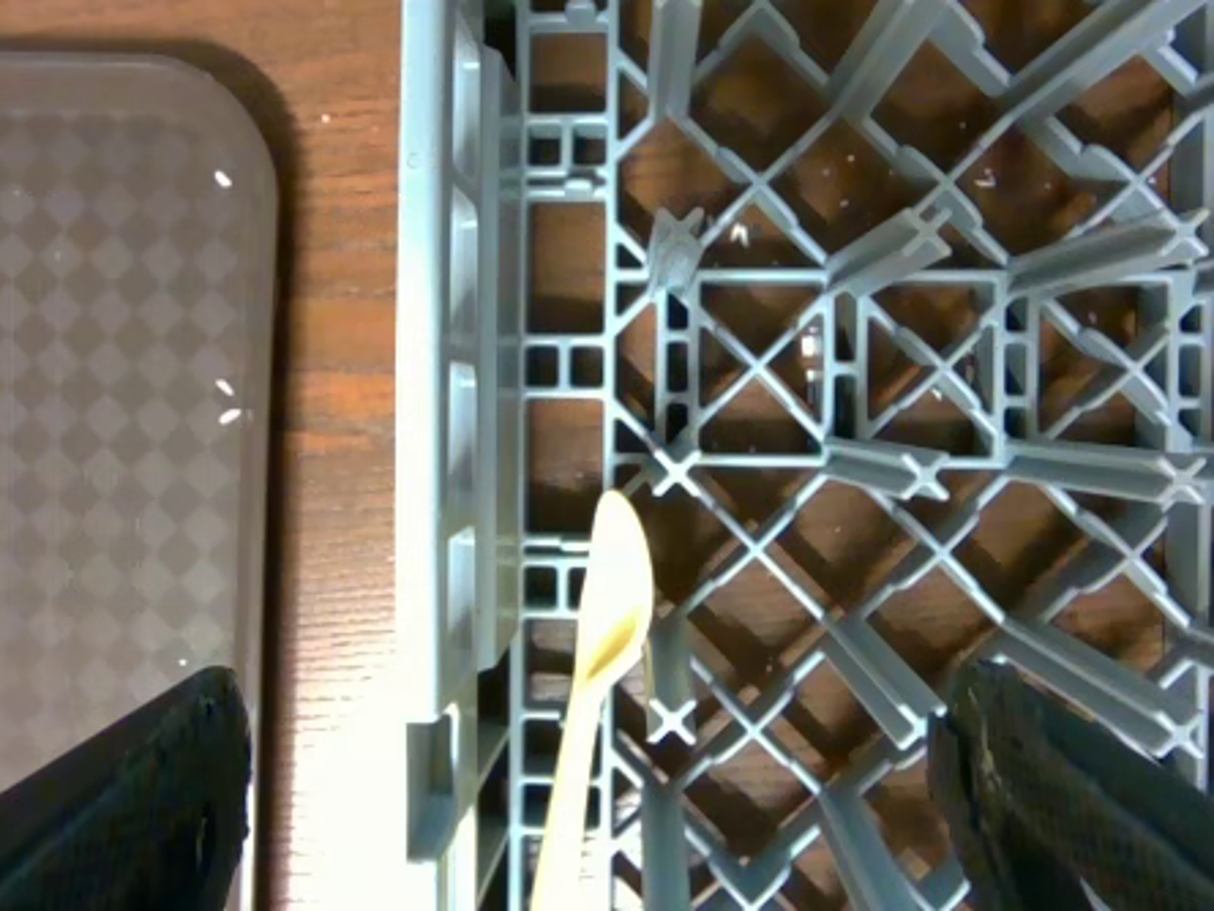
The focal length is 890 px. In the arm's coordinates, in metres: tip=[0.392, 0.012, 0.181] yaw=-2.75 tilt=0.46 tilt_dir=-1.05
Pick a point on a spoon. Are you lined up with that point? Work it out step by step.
Spoon: at (615, 623)
Spot straight below the gripper: (616, 556)
Error right in the picture ≈ 0.000 m
Error up in the picture ≈ -0.019 m
Picture right, in the arm's axes = (cos(yaw), sin(yaw)) = (cos(-2.75), sin(-2.75)) = (-0.924, -0.382)
Picture up, in the arm's axes = (-sin(yaw), cos(yaw)) = (0.382, -0.924)
Move = error right × picture right + error up × picture up = 0.000 × (-0.924, -0.382) + (-0.019) × (0.382, -0.924) = (-0.007, 0.018) m
Target = tip + move = (0.392, 0.012) + (-0.007, 0.018) = (0.385, 0.030) m
Distance to move = √((-0.007)² + 0.018²) = 0.019 m
Lined up (within 0.02 m)? 0.019 < 0.02, so yes
